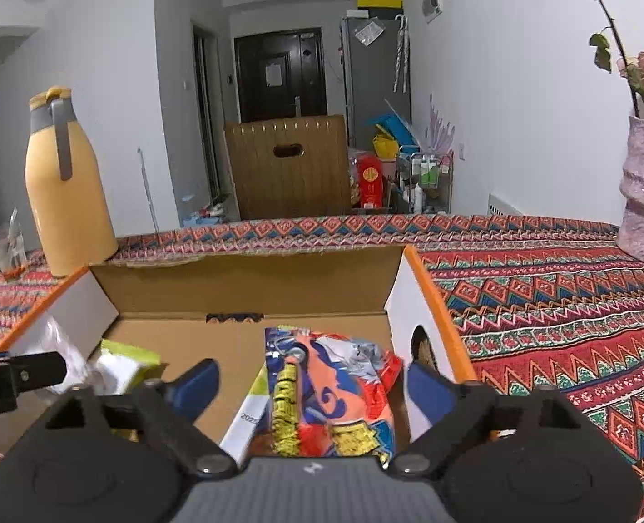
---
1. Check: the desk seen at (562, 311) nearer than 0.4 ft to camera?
Nope.
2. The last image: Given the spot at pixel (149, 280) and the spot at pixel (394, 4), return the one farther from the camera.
The spot at pixel (394, 4) sits farther back.
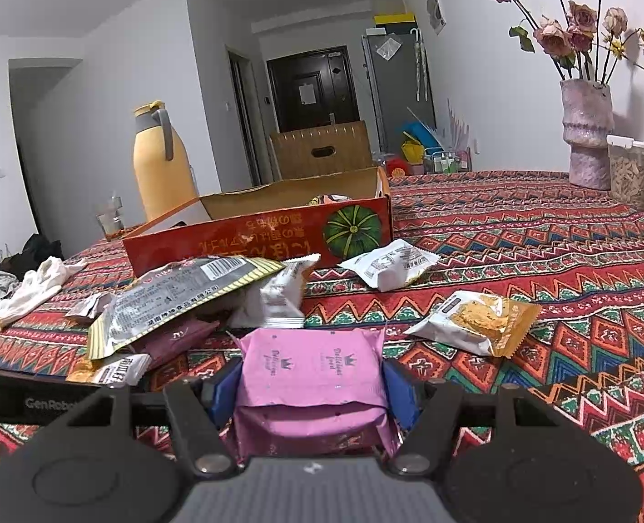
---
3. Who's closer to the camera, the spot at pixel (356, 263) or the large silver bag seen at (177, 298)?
I'd say the large silver bag seen at (177, 298).
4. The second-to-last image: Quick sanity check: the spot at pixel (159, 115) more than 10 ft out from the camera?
Nope.
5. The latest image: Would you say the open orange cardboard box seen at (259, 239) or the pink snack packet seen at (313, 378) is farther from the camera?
The open orange cardboard box, by depth.
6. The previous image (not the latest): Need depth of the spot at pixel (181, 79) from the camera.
8.3 ft.
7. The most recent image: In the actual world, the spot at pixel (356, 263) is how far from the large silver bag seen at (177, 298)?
~0.5 ft
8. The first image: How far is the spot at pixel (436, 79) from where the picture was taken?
About 6.2 ft from the camera.
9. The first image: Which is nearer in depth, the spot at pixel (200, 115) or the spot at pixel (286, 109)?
The spot at pixel (200, 115) is the nearer one.
